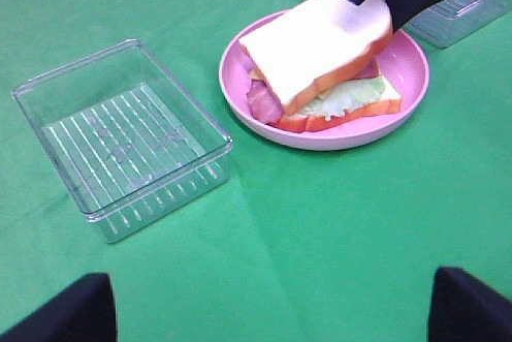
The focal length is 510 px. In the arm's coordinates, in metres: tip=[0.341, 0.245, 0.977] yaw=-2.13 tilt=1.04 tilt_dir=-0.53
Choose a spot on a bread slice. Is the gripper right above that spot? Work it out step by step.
Bread slice: pixel (321, 41)
Where the gripper would land: below the image
Error right in the image ~ 0.044 m
Error up in the image ~ 0.344 m
Image right, in the arm's axes = (cos(yaw), sin(yaw)) = (cos(-2.13), sin(-2.13)) = (-0.531, -0.848)
Image up, in the arm's axes = (-sin(yaw), cos(yaw)) = (0.848, -0.531)
Move = error right * image right + error up * image up = 0.044 * (-0.531, -0.848) + 0.344 * (0.848, -0.531) = (0.268, -0.220) m
Goal = tip + move = (0.341, 0.245) + (0.268, -0.220) = (0.609, 0.025) m
Length of the move = sqrt(0.268**2 + (-0.220)**2) = 0.347 m
Lined up (within 0.02 m)? 0.347 >= 0.02, so no
